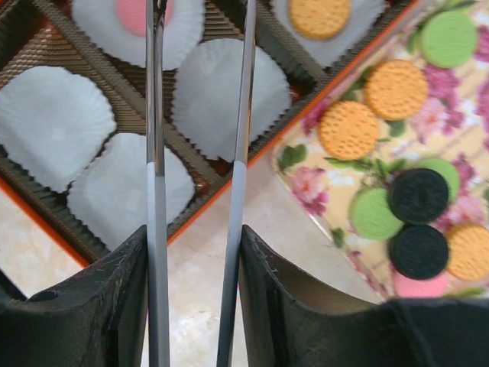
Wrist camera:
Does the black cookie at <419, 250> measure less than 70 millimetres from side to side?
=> yep
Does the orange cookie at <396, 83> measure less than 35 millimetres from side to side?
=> nope
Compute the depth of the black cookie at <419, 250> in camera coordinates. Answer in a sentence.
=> The black cookie at <419, 250> has a depth from the camera of 268 millimetres.
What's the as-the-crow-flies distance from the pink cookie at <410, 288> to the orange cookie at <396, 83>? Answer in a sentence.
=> The 3D distance between the pink cookie at <410, 288> and the orange cookie at <396, 83> comes to 174 millimetres.
